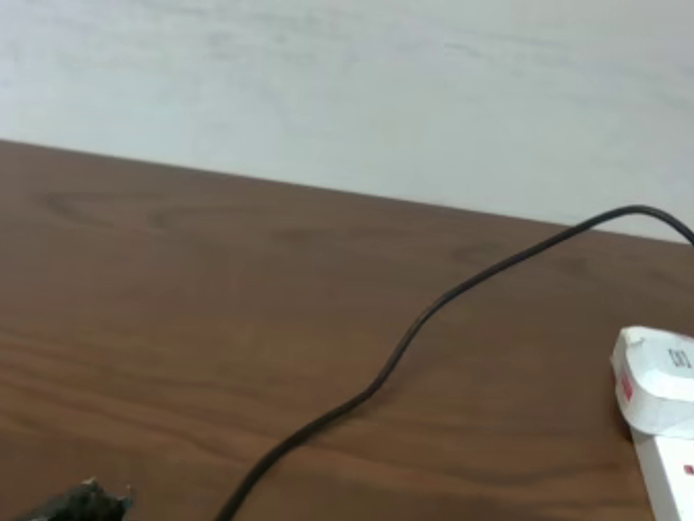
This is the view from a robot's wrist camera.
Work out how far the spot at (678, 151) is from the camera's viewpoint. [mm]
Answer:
556
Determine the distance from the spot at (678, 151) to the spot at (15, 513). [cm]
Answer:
53.9
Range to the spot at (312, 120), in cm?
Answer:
60.8
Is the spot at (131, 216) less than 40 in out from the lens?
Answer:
Yes
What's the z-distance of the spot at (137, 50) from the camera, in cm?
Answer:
61.1
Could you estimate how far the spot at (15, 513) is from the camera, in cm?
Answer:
29.9
